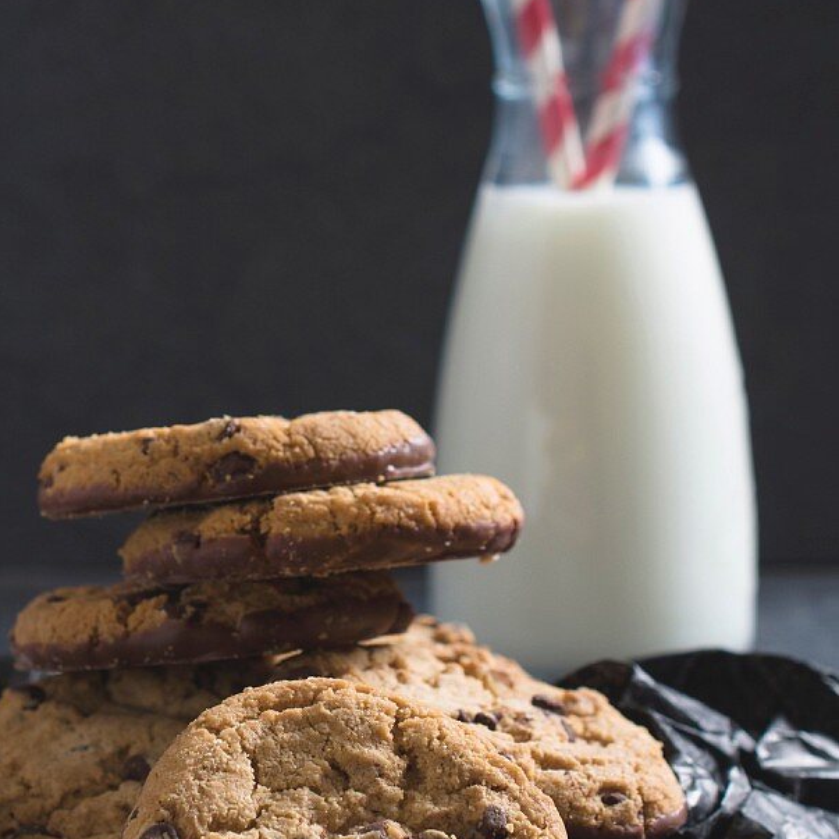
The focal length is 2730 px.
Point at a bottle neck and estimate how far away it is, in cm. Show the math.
Position in the image: (639, 149)
Endpoints: (491, 132), (676, 137)
Size in pixels = √((676 - 491)² + (137 - 132)²) = 185 px
True size ≈ 4.1 cm
Distance from the camera = focal length × true size / size in pixels = 2730 × 4.1 / 185 = 60.5 cm
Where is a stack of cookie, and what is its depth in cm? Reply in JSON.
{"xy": [299, 760], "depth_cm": 45.1}
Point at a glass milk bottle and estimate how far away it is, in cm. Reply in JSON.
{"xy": [596, 306], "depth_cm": 59.7}
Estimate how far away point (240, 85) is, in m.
0.727
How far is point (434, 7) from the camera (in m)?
0.720
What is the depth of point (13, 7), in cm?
72.1
